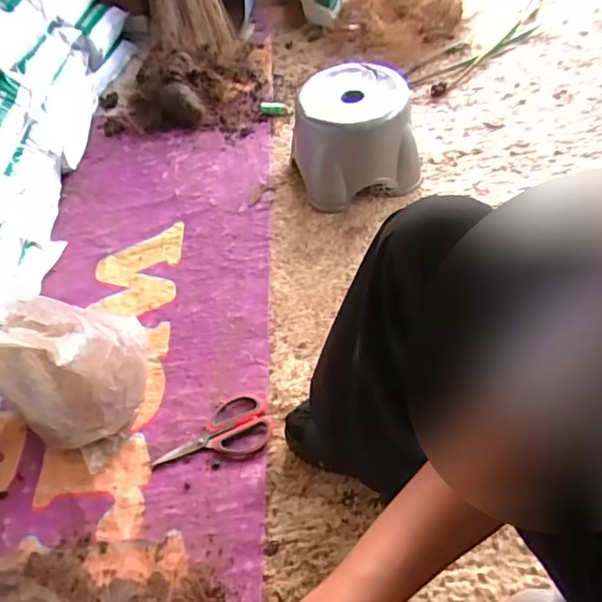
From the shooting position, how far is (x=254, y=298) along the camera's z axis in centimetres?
97.3

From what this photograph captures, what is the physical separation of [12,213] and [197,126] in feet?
1.526

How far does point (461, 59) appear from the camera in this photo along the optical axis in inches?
51.24

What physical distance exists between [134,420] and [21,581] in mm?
249

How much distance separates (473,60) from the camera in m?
1.293

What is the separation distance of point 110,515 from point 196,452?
0.143 m

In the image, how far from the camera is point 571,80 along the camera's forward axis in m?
1.233

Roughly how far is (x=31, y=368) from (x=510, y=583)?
645 mm

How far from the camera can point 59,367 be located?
68.9 cm

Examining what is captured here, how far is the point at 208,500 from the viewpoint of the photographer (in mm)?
775

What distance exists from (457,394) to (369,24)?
108.5 centimetres

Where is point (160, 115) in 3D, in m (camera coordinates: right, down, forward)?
(-0.327, -0.431, 1.288)

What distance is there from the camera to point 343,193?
1.035m

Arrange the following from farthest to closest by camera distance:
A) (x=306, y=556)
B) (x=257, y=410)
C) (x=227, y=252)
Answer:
(x=227, y=252) > (x=257, y=410) > (x=306, y=556)

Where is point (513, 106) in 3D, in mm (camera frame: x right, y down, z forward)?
(461, -423, 1199)

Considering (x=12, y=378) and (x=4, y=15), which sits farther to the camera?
(x=4, y=15)

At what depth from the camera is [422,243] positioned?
438 millimetres

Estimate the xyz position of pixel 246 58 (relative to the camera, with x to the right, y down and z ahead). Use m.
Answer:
(-0.140, -0.627, 1.429)

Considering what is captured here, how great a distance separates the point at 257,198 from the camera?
111.1cm

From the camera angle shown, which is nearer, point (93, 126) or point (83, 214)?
point (83, 214)

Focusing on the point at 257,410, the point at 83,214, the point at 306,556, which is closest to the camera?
the point at 306,556

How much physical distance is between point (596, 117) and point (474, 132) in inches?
9.91
